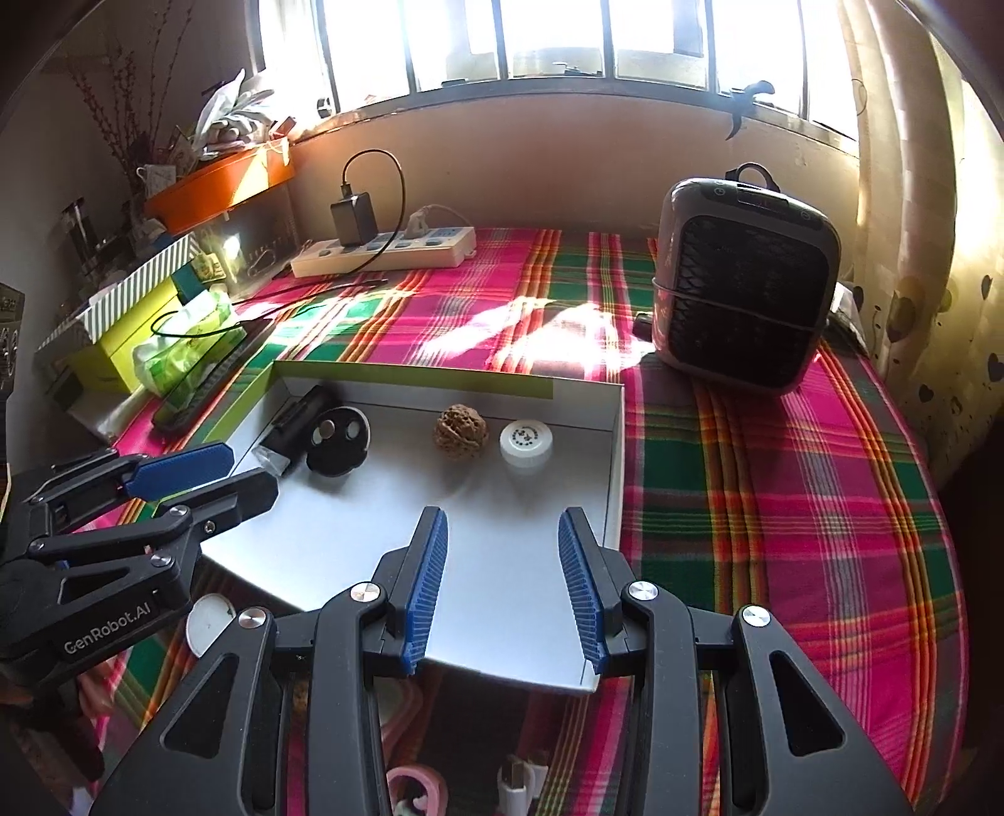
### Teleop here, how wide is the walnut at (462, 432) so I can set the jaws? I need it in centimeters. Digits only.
2.9

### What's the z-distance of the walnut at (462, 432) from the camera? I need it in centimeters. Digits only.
19.4

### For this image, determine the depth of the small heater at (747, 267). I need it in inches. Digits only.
6.7

